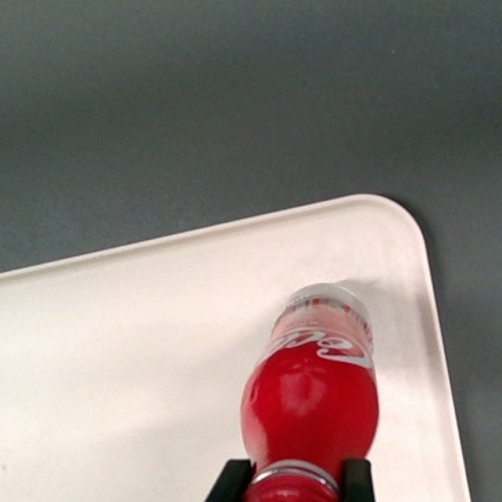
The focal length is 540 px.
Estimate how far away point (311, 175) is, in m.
0.304
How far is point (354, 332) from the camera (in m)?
0.234
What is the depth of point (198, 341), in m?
0.328
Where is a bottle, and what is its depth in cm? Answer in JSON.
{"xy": [311, 393], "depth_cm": 17.7}
